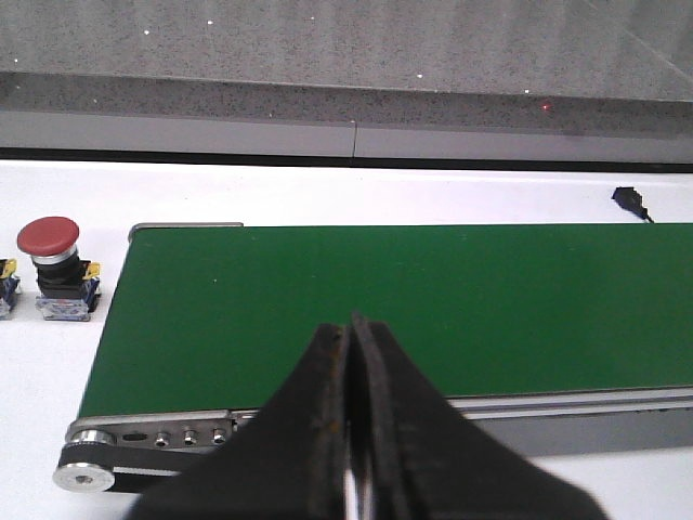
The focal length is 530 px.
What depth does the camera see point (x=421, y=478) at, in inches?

2.4

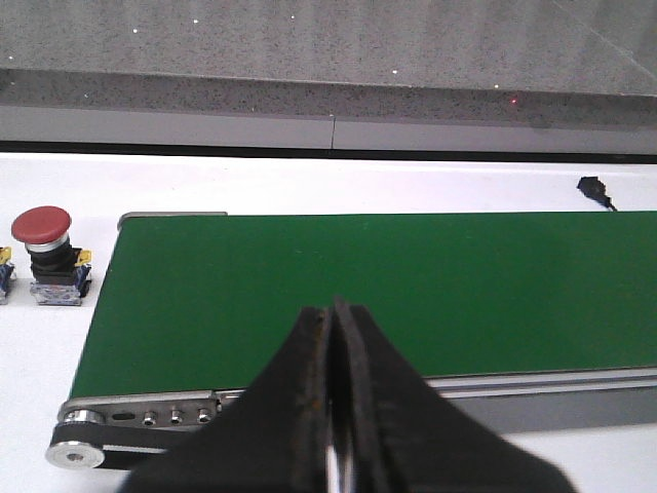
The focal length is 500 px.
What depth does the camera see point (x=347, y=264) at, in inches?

14.3

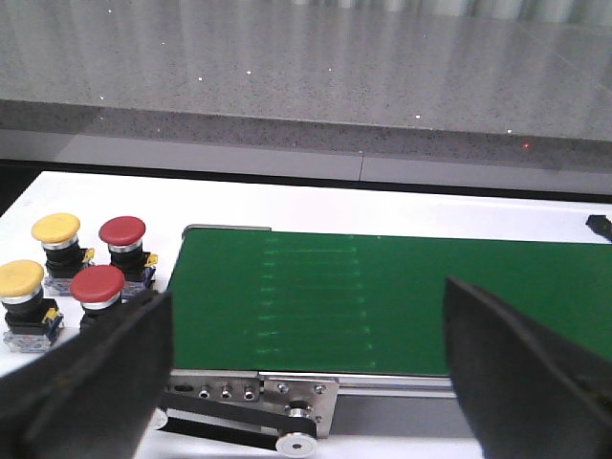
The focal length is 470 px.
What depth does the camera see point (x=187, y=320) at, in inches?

13.4

